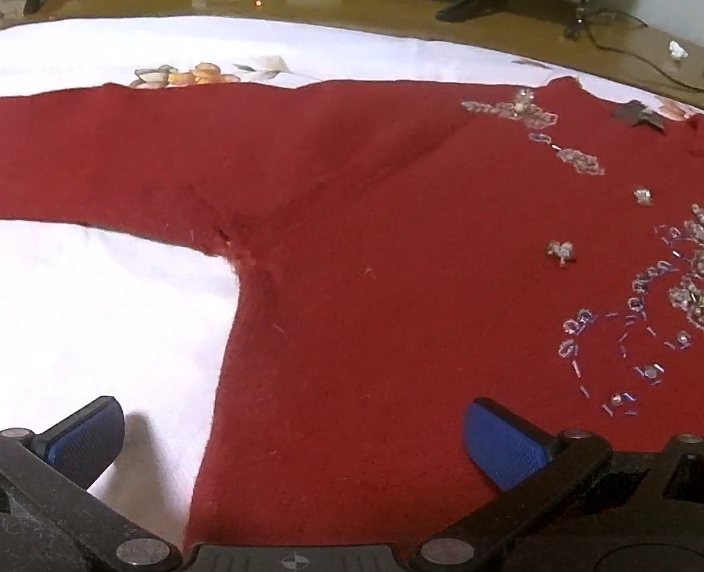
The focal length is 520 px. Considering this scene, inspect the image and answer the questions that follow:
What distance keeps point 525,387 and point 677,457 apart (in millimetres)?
75

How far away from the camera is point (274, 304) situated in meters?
0.172

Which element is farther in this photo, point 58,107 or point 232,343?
point 58,107

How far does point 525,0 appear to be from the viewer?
30.01 inches

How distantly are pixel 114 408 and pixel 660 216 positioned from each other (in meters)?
0.264

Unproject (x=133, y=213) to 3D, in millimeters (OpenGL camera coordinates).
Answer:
(-92, 31, -203)

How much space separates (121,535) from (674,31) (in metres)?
1.246

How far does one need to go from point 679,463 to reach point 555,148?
8.87 inches

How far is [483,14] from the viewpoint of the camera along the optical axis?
71.4 centimetres

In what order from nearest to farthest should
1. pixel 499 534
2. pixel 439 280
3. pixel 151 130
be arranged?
1. pixel 499 534
2. pixel 439 280
3. pixel 151 130

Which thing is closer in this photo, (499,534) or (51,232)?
(499,534)

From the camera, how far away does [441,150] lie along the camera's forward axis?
25.4 cm

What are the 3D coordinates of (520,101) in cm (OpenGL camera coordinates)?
(11.2, 11.9, -30.8)

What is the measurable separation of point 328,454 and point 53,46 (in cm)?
39.4

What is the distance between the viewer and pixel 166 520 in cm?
12.2

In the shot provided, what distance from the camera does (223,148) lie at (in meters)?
0.237

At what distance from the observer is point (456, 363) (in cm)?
16.1

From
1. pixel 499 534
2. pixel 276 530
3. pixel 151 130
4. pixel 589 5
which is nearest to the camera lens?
pixel 499 534

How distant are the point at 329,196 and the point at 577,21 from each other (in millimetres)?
794

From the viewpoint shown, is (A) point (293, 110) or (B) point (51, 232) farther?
(A) point (293, 110)

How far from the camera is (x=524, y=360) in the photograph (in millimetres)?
164

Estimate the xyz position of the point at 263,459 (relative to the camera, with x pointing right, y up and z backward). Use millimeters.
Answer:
(-23, -47, -132)

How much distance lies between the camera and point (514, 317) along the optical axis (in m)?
0.178
